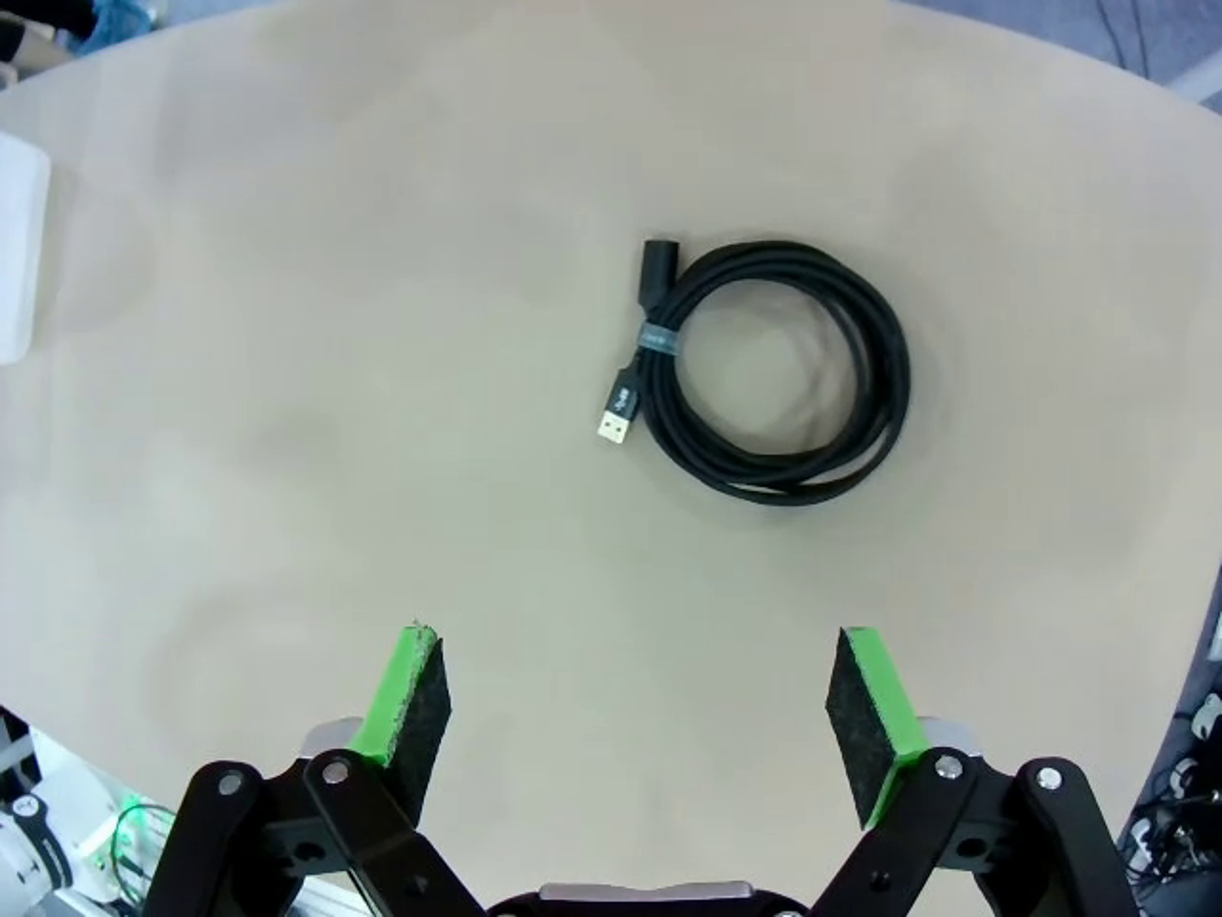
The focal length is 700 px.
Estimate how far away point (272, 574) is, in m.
0.381
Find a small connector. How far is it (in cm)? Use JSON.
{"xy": [625, 400], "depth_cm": 32.0}
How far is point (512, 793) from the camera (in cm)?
37.4
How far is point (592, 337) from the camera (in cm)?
33.1
